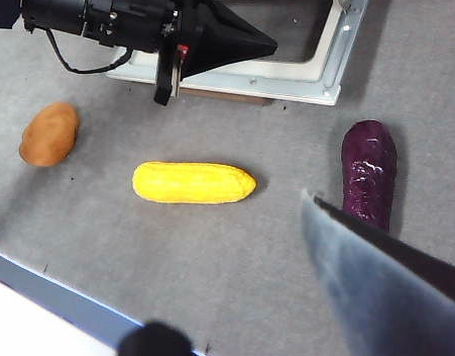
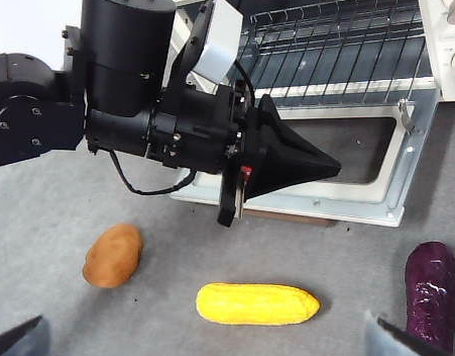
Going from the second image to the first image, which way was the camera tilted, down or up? Down
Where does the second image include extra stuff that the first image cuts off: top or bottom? Top
